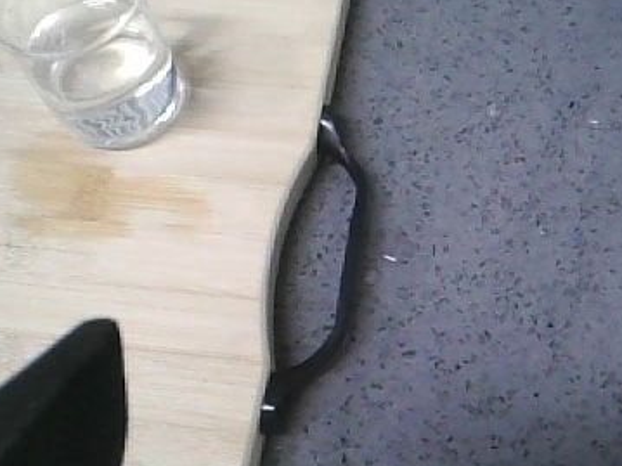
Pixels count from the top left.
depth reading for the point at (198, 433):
0.259 m
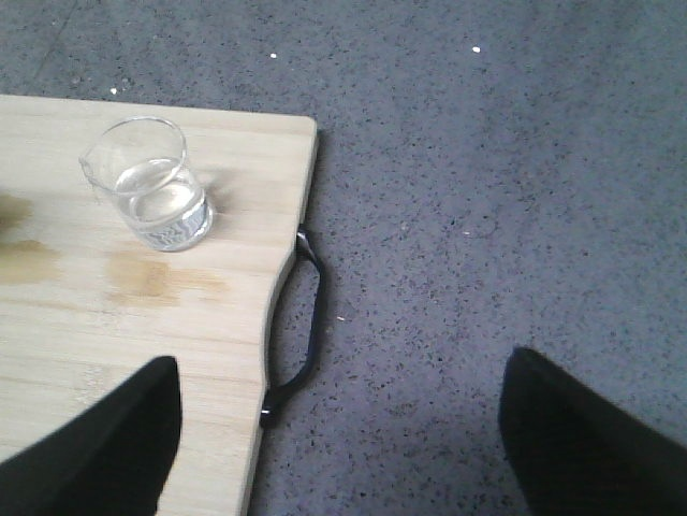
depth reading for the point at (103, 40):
0.419 m
